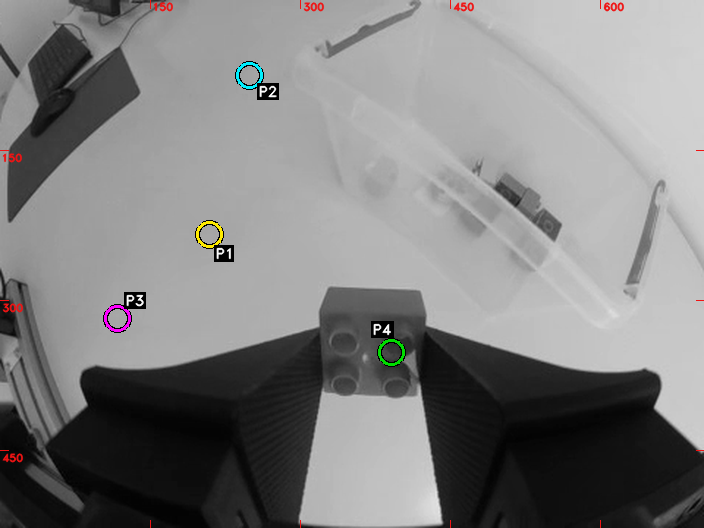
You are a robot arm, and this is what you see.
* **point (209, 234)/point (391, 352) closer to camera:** point (391, 352)
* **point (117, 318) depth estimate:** 315 mm
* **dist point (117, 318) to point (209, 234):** 153 mm
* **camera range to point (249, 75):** 420 mm
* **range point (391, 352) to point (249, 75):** 473 mm
